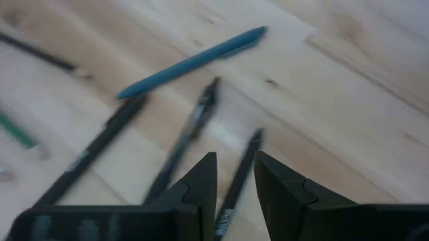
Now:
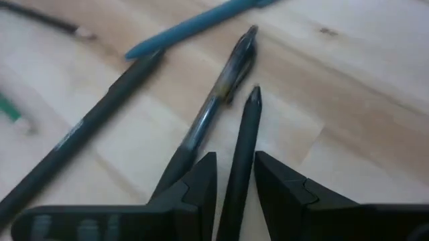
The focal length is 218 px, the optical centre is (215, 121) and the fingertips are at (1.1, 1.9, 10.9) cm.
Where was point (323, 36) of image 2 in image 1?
[268, 86]
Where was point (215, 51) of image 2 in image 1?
[186, 93]
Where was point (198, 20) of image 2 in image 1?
[175, 69]
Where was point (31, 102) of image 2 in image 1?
[40, 131]
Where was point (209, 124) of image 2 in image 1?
[181, 153]
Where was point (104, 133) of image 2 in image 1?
[101, 159]
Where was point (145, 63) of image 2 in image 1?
[134, 103]
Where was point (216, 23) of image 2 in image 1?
[188, 71]
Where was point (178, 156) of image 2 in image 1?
[159, 178]
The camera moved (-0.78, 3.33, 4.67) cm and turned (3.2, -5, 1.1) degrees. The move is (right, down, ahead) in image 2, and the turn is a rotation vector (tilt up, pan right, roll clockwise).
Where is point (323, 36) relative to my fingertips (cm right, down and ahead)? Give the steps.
Match in image 1: (268, 86)
Lens distortion: small
With the camera's turn undone = (268, 86) rotated by (-3.2, 5, -1.1) degrees = (288, 96)
Disparity in y = 96 - 36 = 60 px
Pixels from centre = 96 - 121 = -25 px
Depth = (focal length · move down - pixels from centre · move ahead) / disparity = (218 · 3.33 - (-25) · 4.67) / 60 = (725.94 - (-116.75)) / 60 = 842.69 / 60 = 14.0 cm
Right of the camera = (x - centre x) · depth / focal length = (323 - 215) · 14.0 / 218 = 6.9 cm
Down from the camera = (y - centre y) · depth / focal length = (36 - 121) · 14.0 / 218 = -5.5 cm
Offset = (right, down, depth) - fingertips = (6.9, -5.5, 14.0) - (1.1, 1.9, 10.9) = (5.8, -7.4, 3.1) cm
Between the fingers? no
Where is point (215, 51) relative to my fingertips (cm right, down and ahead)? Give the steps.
Match in image 1: (186, 93)
Lens distortion: small
With the camera's turn undone = (186, 93) rotated by (-3.2, 5, -1.1) degrees = (205, 106)
Disparity in y = 106 - 51 = 55 px
Pixels from centre = 106 - 121 = -15 px
Depth = (focal length · move down - pixels from centre · move ahead) / disparity = (218 · 3.33 - (-15) · 4.67) / 55 = (725.94 - (-70.05)) / 55 = 795.99 / 55 = 14.5 cm
Right of the camera = (x - centre x) · depth / focal length = (215 - 215) · 14.5 / 218 = 0.0 cm
Down from the camera = (y - centre y) · depth / focal length = (51 - 121) · 14.5 / 218 = -4.7 cm
Offset = (right, down, depth) - fingertips = (0.0, -4.7, 14.5) - (1.1, 1.9, 10.9) = (-1.1, -6.6, 3.6) cm
Between the fingers? no
